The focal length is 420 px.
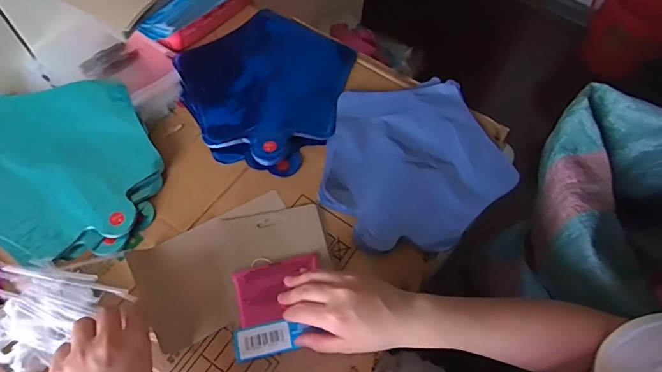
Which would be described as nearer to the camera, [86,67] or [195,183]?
[195,183]

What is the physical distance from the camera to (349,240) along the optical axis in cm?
48.9

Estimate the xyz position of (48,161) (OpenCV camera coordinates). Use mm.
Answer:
(-338, -29, 506)

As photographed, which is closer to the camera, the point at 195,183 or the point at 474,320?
the point at 474,320

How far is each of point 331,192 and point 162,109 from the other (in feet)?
0.850

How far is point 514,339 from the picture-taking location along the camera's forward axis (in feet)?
1.298

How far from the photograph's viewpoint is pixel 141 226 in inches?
18.76

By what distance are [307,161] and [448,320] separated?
25.5 centimetres

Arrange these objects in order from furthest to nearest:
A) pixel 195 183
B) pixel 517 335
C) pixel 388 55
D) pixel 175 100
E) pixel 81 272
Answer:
pixel 388 55 → pixel 175 100 → pixel 195 183 → pixel 81 272 → pixel 517 335

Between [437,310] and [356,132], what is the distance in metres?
0.251

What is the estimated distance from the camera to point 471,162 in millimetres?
550

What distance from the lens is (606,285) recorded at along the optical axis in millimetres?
475

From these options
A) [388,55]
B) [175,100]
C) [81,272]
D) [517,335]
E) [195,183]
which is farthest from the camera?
[388,55]

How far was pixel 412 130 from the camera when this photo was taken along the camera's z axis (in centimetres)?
56.2

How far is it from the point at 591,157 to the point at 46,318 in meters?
0.645

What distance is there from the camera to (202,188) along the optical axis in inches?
19.96

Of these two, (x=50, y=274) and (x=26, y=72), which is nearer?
(x=50, y=274)

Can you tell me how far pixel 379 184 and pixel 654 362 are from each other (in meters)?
0.303

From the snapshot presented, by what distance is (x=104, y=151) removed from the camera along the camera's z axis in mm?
507

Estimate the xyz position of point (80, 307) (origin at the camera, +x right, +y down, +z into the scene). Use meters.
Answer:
(-0.245, 0.119, 0.414)

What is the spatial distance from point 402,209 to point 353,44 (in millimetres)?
785

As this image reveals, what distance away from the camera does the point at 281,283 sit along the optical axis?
44.7cm

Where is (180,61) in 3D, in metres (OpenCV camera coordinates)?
(-0.211, -0.174, 0.591)
